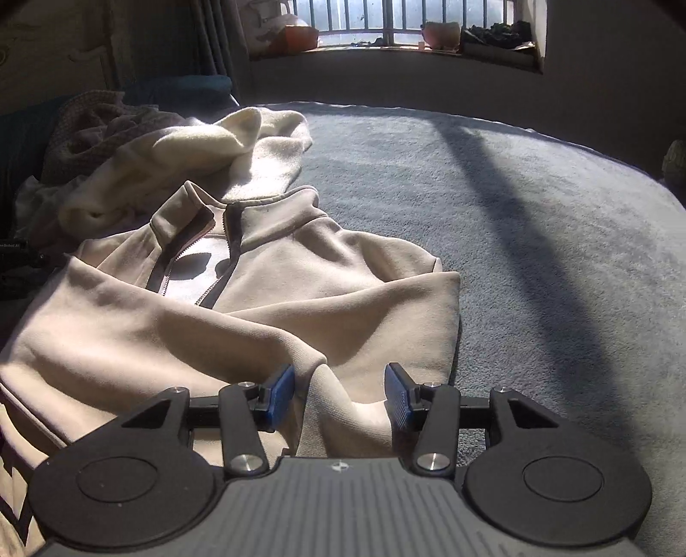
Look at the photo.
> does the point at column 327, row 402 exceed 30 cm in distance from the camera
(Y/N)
N.
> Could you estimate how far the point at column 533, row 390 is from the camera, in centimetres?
18.5 cm.
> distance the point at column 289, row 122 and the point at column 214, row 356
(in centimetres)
50.0 cm.
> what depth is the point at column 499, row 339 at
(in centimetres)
21.7 cm.
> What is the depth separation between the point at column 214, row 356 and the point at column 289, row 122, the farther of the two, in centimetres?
33.6 cm.
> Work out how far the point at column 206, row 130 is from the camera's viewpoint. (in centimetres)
40.6 cm.
